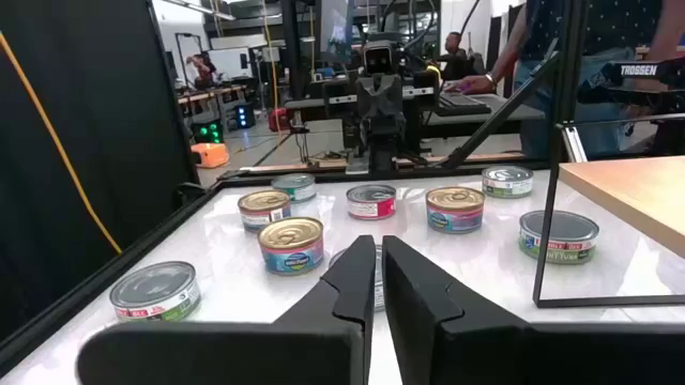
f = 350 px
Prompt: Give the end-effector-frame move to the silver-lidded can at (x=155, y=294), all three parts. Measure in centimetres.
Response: The end effector reaches the silver-lidded can at (x=155, y=294) with its fingertips after moving 20.7 cm to the left, 16.2 cm down and 20.3 cm forward.

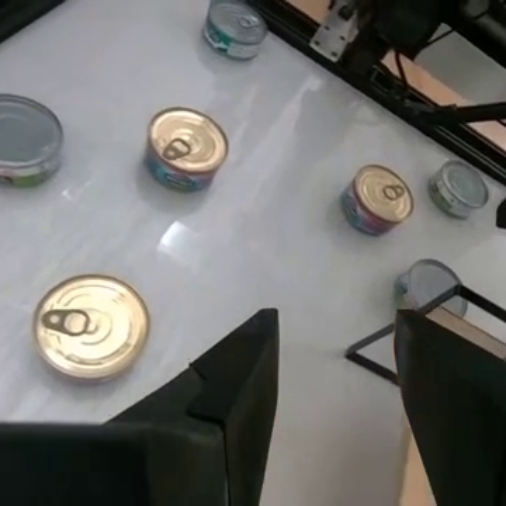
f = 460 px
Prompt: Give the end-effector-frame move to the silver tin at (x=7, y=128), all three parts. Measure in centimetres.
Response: The end effector reaches the silver tin at (x=7, y=128) with its fingertips after moving 27.5 cm to the left, 2.5 cm up and 33.2 cm forward.

